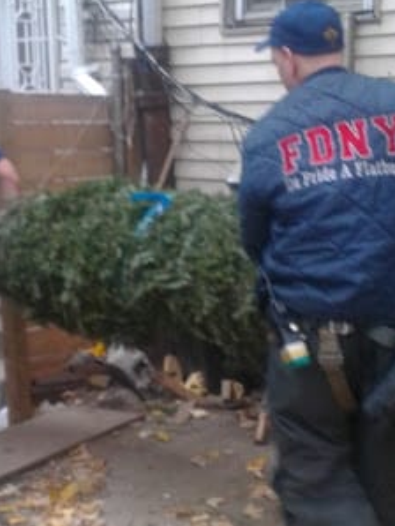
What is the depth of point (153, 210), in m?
5.020
